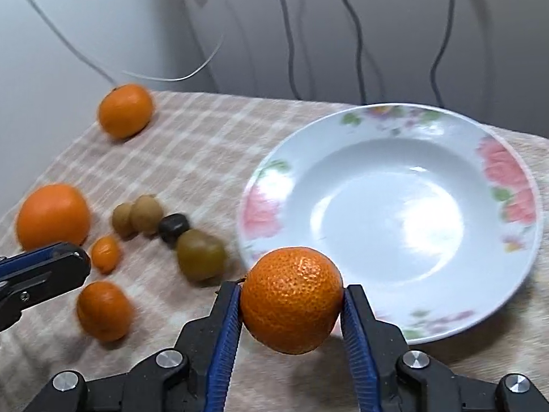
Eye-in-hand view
**Before the grasp: does the mandarin located at x=291, y=298 fit within a 80 mm grip aperture?**
yes

**Guess how far the white flowered plate located at x=520, y=209 is from the lens. Measure in millimetres. A rough figure will do.**
Looks like 166 mm.

**What's the straight distance from the white flowered plate located at x=520, y=209 over to the mandarin located at x=291, y=298, in millimetres? A rough figure will do.**
About 146 mm, straight-line.

**Estimate how far from the lens the mandarin located at x=291, y=298 is. Measure in millimetres. A rough figure will do.**
Looks like 104 mm.

